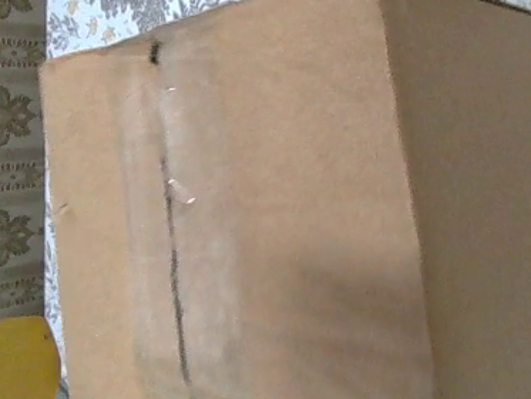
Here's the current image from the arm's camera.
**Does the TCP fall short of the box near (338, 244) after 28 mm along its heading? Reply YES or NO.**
NO

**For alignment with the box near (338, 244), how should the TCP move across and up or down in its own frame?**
right: 1 mm; up: 9 mm

